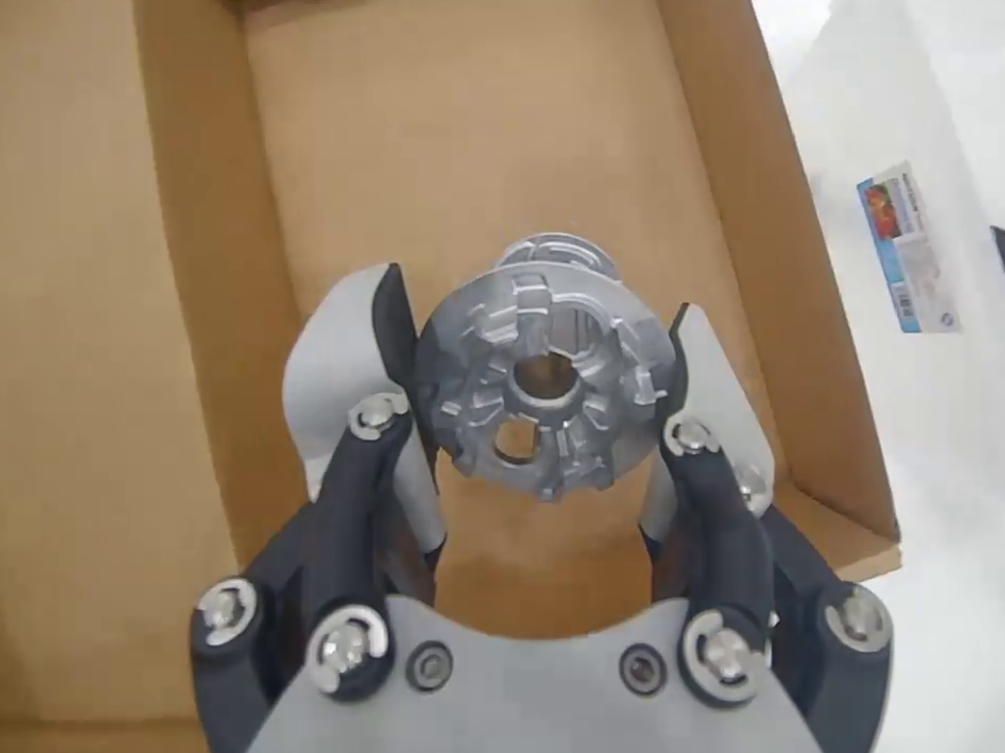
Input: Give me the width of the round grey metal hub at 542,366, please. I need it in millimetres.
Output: ~56 millimeters
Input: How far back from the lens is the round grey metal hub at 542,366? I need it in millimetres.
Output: ~119 millimeters
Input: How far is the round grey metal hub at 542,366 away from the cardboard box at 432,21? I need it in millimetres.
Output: ~211 millimeters
